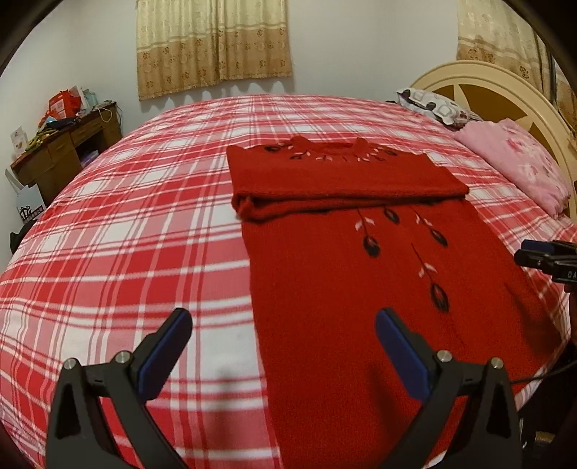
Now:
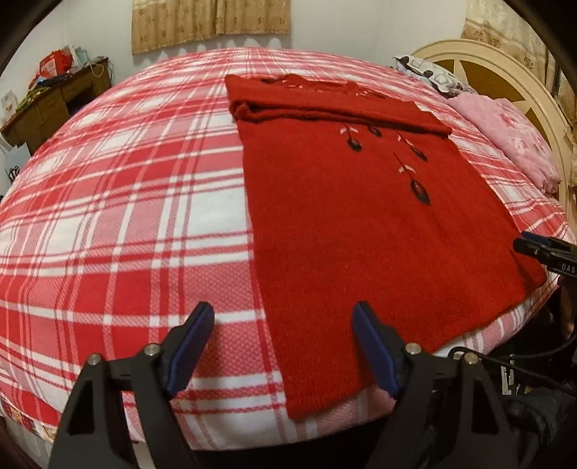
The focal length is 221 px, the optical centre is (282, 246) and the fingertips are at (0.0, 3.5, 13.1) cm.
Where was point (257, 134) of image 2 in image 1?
[264, 245]
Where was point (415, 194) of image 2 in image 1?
[434, 302]
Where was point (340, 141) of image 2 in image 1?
[356, 243]
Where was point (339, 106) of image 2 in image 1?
[353, 188]
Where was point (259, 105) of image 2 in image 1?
[264, 199]
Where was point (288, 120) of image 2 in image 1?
[297, 216]
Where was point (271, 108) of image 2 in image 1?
[278, 201]
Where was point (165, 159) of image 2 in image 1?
[168, 273]
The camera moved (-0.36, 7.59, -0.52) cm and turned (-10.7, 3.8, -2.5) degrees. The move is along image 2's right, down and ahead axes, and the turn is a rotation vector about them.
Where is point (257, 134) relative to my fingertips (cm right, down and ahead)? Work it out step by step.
Same point in image 1: (264, 245)
Lens distortion: too large to triangulate
Depth ≈ 21.3 cm
Right of the camera ≈ -2.6 cm
Down from the camera ≈ -11.9 cm
From the fingertips = (right, down, depth) − fingertips = (-2.6, -11.9, 21.3) − (0.0, 3.5, 13.1) = (-2.6, -15.4, 8.2) cm
Would the fingertips close on that exact spot? no
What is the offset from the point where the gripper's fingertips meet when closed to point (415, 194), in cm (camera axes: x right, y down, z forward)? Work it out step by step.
Same point in image 1: (434, 302)
Lens distortion: too large to triangulate
Depth ≈ 18.2 cm
Right of the camera ≈ 12.9 cm
Down from the camera ≈ -5.1 cm
From the fingertips = (right, down, depth) − fingertips = (12.9, -5.1, 18.2) − (0.0, 3.5, 13.1) = (12.9, -8.6, 5.1) cm
Would the fingertips close on that exact spot? no
